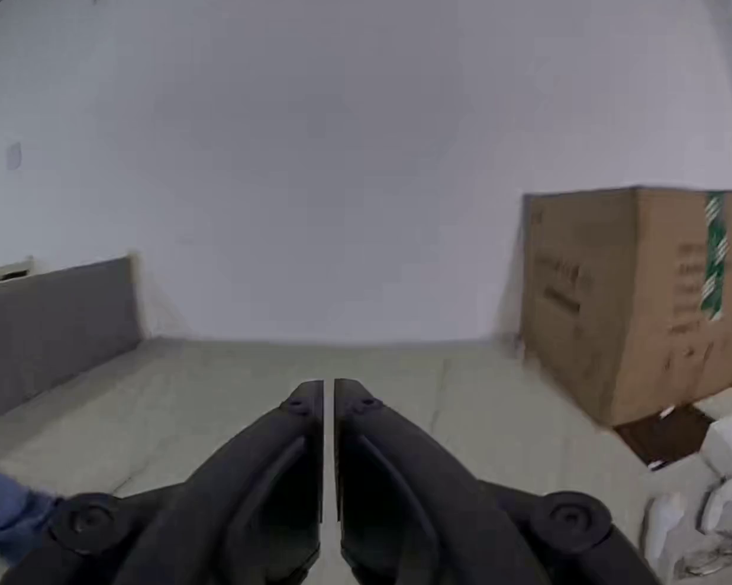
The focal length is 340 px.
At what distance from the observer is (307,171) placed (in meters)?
1.095

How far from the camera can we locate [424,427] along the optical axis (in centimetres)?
70.2

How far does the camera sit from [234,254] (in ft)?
3.861

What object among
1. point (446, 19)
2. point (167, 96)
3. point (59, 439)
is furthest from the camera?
point (167, 96)

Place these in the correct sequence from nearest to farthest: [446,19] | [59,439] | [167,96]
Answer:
[59,439]
[446,19]
[167,96]

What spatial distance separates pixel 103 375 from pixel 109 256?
63.3 cm

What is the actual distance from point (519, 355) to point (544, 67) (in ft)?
3.358

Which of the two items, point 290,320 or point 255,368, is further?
point 290,320

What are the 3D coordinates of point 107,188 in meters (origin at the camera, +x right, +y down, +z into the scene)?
(-1.135, -0.428, 1.135)

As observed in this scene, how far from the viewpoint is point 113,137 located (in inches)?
42.54

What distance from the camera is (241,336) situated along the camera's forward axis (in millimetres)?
1247

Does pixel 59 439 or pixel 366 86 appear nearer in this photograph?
pixel 59 439

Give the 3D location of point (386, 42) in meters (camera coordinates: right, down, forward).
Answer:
(0.096, -0.873, 0.964)

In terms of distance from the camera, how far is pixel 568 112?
0.982m

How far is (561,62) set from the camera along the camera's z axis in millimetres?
929

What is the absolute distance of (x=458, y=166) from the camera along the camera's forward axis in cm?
106.6

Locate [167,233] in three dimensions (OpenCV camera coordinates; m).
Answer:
(-0.795, -0.221, 1.173)

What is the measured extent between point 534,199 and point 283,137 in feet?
2.903

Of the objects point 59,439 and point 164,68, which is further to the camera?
point 164,68

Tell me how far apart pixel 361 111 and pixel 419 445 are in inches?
45.61

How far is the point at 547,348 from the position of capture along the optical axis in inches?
36.90

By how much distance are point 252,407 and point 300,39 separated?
1.229m

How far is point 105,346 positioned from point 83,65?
1.410 metres
